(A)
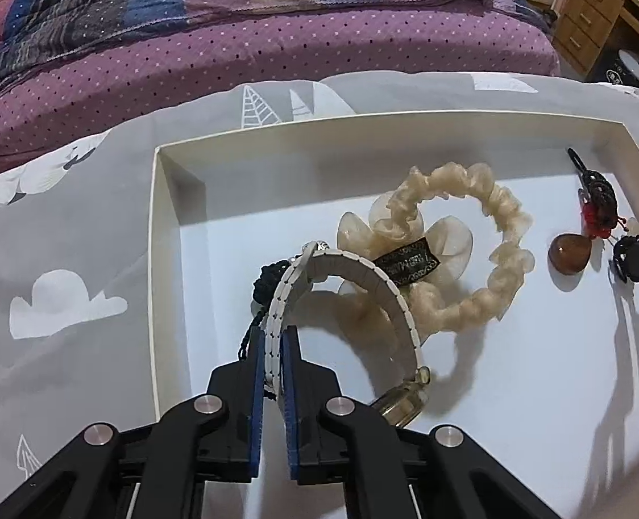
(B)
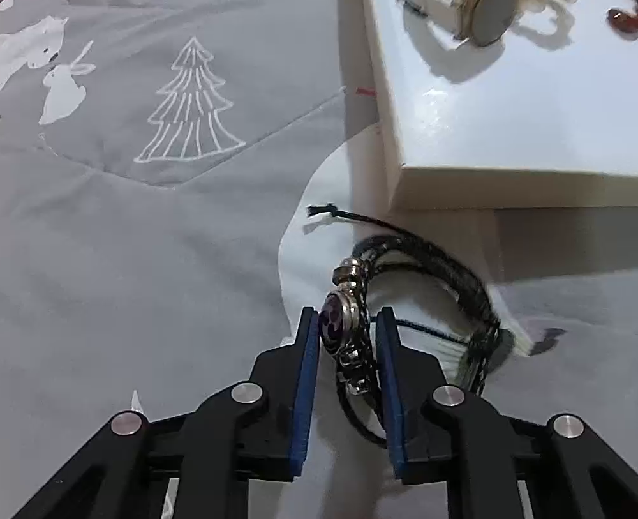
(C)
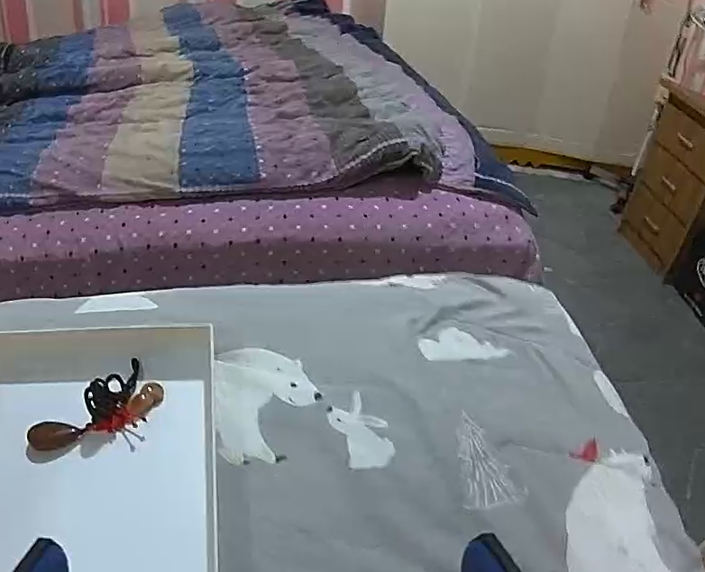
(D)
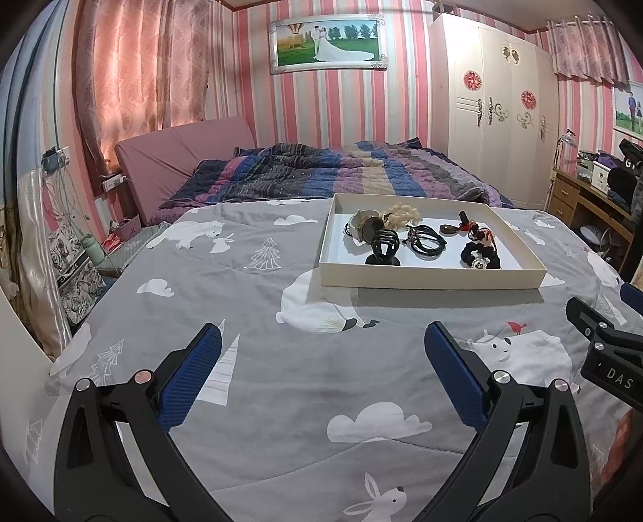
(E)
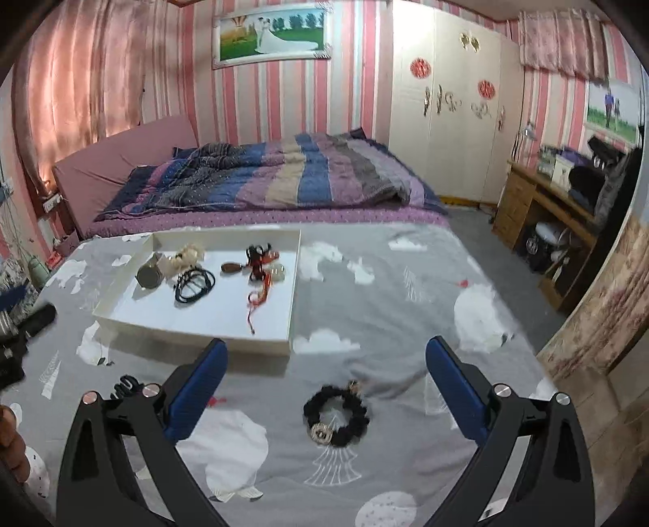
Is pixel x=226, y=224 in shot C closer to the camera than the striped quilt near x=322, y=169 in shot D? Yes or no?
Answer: Yes.
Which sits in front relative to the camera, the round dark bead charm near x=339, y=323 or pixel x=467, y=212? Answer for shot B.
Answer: The round dark bead charm near x=339, y=323.
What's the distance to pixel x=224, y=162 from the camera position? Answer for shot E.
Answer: 161.3 centimeters.
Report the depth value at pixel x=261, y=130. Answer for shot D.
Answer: 277.8 centimeters.
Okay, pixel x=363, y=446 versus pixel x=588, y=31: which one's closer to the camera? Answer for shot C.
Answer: Pixel x=363, y=446.
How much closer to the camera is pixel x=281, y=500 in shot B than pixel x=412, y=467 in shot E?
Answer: 5.6 centimeters.
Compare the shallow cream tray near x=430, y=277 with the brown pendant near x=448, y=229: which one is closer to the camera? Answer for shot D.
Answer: The shallow cream tray.
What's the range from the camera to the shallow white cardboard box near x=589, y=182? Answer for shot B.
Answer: 12.5 centimeters.
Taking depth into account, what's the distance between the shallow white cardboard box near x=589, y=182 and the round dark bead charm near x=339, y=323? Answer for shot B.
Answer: 11.0 centimeters.
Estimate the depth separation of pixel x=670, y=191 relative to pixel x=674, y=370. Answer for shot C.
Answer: 33.8 centimeters.
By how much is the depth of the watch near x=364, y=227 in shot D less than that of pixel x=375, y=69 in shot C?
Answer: 137.6 centimeters.
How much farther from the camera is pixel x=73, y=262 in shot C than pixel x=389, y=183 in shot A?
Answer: 81.0 centimeters.
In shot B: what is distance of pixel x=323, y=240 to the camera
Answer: 15.1 centimeters.
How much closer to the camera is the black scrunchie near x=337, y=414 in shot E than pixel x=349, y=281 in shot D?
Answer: 6.2 centimeters.
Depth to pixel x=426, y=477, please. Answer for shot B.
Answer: 6.5 centimeters.
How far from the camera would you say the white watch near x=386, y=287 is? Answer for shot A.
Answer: 13.4 centimeters.
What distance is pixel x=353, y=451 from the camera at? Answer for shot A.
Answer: 6.5 centimeters.
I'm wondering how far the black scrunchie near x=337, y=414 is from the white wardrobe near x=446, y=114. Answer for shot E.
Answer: 263.7 centimeters.
